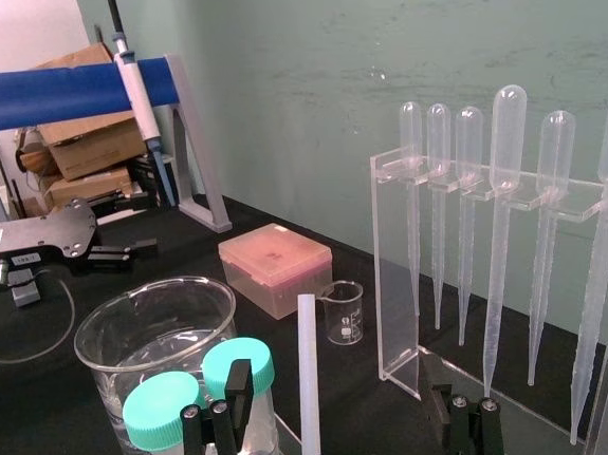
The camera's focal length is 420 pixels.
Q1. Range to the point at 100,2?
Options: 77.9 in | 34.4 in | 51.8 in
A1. 77.9 in

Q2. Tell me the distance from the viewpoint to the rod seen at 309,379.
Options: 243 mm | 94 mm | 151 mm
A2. 151 mm

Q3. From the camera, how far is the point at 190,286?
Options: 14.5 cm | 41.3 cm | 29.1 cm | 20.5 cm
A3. 29.1 cm

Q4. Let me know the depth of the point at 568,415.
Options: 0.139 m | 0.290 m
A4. 0.290 m

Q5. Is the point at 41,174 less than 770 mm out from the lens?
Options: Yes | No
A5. No

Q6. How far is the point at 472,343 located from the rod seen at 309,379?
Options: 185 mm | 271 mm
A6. 271 mm

